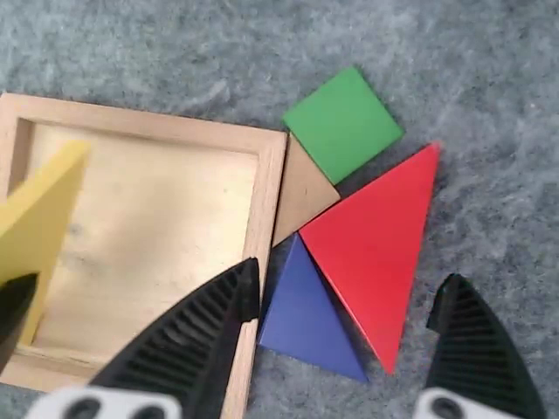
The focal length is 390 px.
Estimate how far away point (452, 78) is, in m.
0.166
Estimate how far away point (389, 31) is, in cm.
16.8
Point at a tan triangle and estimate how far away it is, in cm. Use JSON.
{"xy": [301, 187], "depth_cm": 16.5}
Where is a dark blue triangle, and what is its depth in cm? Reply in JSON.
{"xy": [306, 315], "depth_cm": 15.9}
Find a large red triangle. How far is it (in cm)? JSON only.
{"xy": [376, 253], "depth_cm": 15.8}
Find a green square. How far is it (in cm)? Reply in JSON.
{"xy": [342, 125], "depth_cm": 16.1}
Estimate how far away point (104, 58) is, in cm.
17.5
